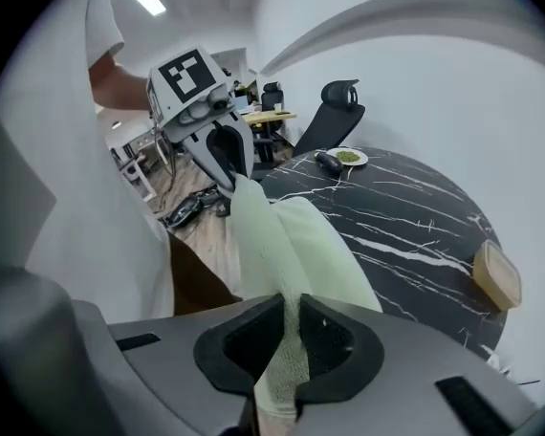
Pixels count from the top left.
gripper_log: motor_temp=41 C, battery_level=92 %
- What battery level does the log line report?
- 92 %
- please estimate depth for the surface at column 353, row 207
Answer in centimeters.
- Around 30.6cm.
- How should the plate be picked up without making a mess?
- Grip it by the rim and keep it level so the green contents don't spill.
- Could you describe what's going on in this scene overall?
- Two grippers, one with a black-and-white square marker on it, are holding a pale green cloth beside a dark, marble-patterned table. On the table are a dark eggplant-like item, a white plate with something green on it, and a yellowish container. Behind it is a white-walled office with black chairs and a wooden floor.
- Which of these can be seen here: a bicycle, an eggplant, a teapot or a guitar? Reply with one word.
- Eggplant
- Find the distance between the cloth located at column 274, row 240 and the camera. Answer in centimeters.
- I'd say 12.8cm.
